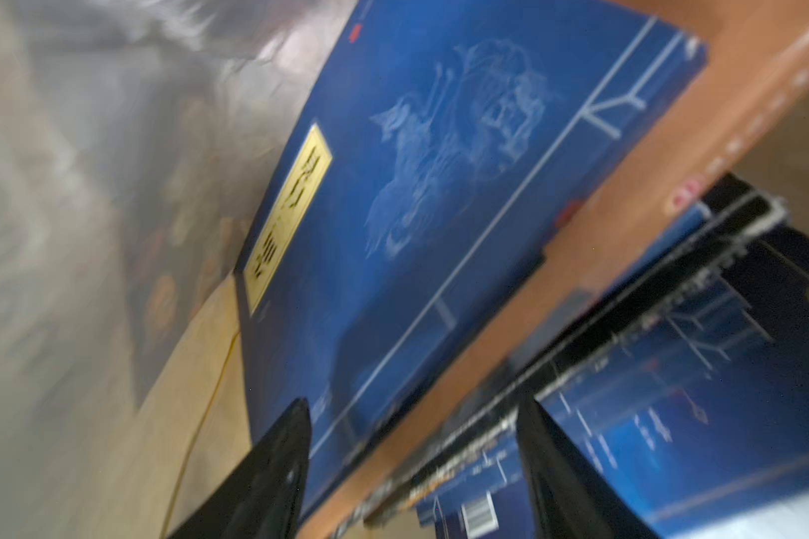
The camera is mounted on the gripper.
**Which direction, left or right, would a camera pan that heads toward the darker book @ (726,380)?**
right

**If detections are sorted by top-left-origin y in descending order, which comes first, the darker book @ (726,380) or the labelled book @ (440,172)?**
the darker book

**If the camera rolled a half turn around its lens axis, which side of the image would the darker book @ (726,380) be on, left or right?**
left

